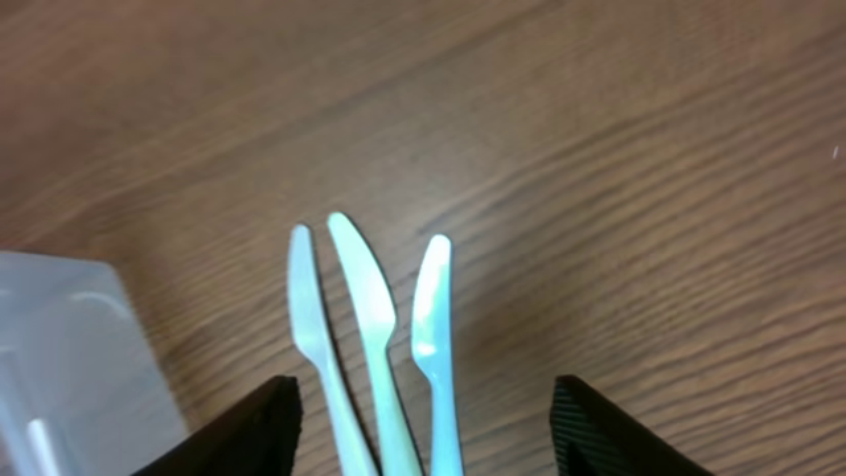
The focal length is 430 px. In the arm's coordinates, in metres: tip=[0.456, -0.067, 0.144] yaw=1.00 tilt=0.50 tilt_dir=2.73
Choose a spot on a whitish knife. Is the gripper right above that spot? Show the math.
Whitish knife: at (430, 310)
Going straight down, the gripper lands at: (442, 317)
Gap right in the image ≈ -0.007 m
Gap up in the image ≈ 0.004 m
Image right, in the arm's axes = (cos(yaw), sin(yaw)) = (cos(1.00), sin(1.00)) = (0.540, 0.841)
Image up, in the arm's axes = (-sin(yaw), cos(yaw)) = (-0.841, 0.540)
Move = gap right × image right + gap up × image up = -0.007 × (0.540, 0.841) + 0.004 × (-0.841, 0.540) = (-0.007, -0.004) m
Target = tip + move = (0.456, -0.067) + (-0.007, -0.004) = (0.449, -0.071) m
Length of the move = √((-0.007)² + (-0.004)²) = 0.008 m
Lined up (within 0.02 m)? 0.008 < 0.02, so yes
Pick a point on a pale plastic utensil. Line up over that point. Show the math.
Pale plastic utensil: at (309, 329)
Going straight down, the gripper lands at: (442, 317)
Gap right in the image ≈ -0.076 m
Gap up in the image ≈ -0.009 m
Image right, in the arm's axes = (cos(yaw), sin(yaw)) = (cos(1.00), sin(1.00)) = (0.540, 0.841)
Image up, in the arm's axes = (-sin(yaw), cos(yaw)) = (-0.841, 0.540)
Move = gap right × image right + gap up × image up = -0.076 × (0.540, 0.841) + (-0.009) × (-0.841, 0.540) = (-0.033, -0.069) m
Target = tip + move = (0.456, -0.067) + (-0.033, -0.069) = (0.423, -0.136) m
Length of the move = √((-0.033)² + (-0.069)²) = 0.076 m
Already lined up (within 0.02 m)? 0.076 ≥ 0.02, so no
